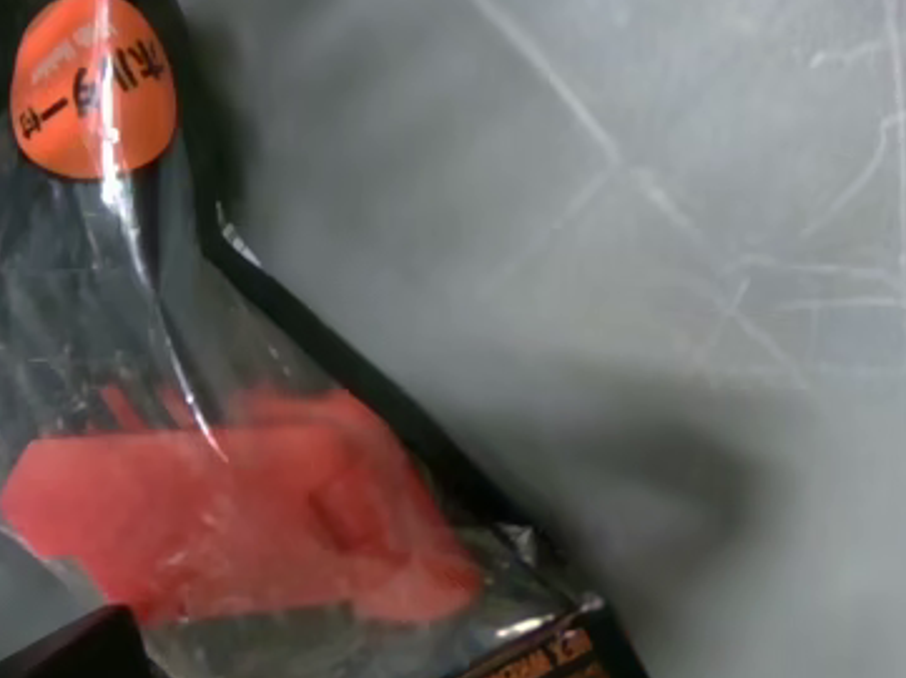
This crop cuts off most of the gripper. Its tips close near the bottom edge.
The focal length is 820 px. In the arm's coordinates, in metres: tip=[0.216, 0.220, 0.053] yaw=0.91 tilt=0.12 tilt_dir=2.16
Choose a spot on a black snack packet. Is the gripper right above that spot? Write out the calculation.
Black snack packet: pixel (16, 312)
Going straight down, the gripper lands at: (536, 493)
Offset right in the picture ≈ -0.059 m
Offset up in the picture ≈ 0.038 m
Picture right, in the arm's axes = (cos(yaw), sin(yaw)) = (cos(0.91), sin(0.91)) = (0.614, 0.790)
Picture up, in the arm's axes = (-sin(yaw), cos(yaw)) = (-0.790, 0.614)
Move = offset right * picture right + offset up * picture up = -0.059 * (0.614, 0.790) + 0.038 * (-0.790, 0.614) = (-0.066, -0.023) m
Target = tip + move = (0.216, 0.220) + (-0.066, -0.023) = (0.150, 0.197) m
Length of the move = sqrt((-0.066)^2 + (-0.023)^2) = 0.070 m
Lined up (within 0.02 m)? 0.070 >= 0.02, so no
